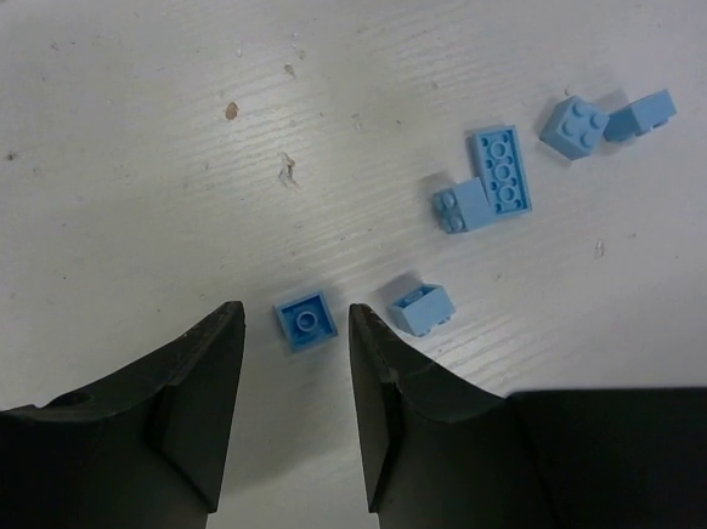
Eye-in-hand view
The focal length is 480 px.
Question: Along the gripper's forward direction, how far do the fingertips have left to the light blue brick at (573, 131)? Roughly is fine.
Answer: I'd say 6 centimeters.

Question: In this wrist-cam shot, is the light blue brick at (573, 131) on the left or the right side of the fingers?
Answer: Hmm, right.

